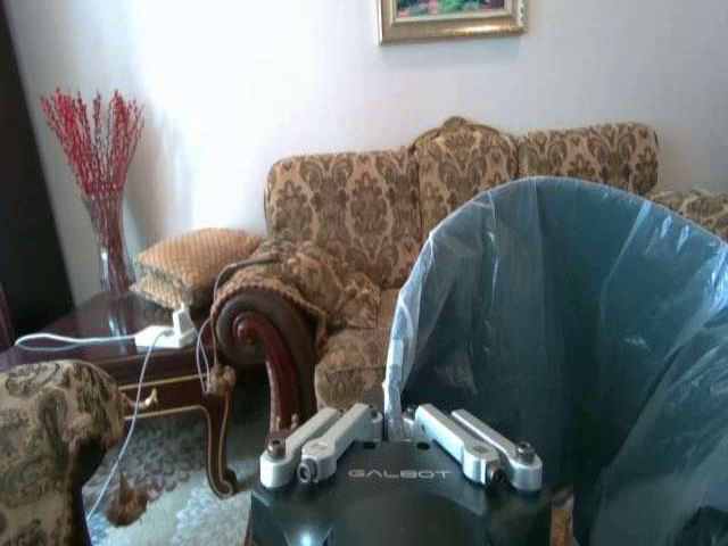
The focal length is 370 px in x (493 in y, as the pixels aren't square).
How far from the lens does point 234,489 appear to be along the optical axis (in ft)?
4.94

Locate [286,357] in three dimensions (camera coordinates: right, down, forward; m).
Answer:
(-0.290, 0.217, 1.310)

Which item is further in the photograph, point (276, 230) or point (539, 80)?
point (539, 80)

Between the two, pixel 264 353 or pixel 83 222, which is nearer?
pixel 264 353

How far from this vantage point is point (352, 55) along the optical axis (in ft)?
6.77

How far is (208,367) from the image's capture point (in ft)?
4.42

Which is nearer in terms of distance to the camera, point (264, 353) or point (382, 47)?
point (264, 353)

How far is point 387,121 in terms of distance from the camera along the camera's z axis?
7.029 feet

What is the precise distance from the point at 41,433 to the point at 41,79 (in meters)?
1.86

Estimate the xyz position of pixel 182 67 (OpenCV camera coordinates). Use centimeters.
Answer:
(-99.8, -84.1, 198.4)

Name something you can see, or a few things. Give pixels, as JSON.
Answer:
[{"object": "trash bin", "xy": [569, 341]}]

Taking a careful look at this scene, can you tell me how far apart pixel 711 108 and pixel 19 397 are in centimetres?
342.5

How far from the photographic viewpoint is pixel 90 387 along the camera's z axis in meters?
0.85

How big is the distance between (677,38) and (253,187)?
8.618 feet

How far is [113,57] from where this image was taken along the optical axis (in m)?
1.94

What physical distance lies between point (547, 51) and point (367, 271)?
1.47 meters

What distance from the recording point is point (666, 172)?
2.35 m

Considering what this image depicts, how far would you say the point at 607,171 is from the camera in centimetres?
195.6
